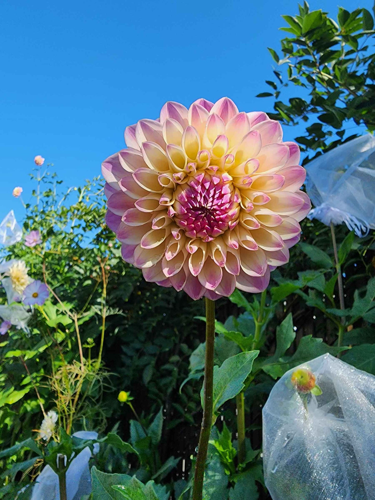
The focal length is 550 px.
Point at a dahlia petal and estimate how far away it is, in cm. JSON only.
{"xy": [286, 202], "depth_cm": 35.8}
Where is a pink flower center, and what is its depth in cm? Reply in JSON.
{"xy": [206, 205], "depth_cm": 34.6}
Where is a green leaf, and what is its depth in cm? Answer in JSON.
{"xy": [230, 378], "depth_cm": 35.9}
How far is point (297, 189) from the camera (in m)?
0.36
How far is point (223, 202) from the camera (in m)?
0.35
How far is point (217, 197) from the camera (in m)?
0.35
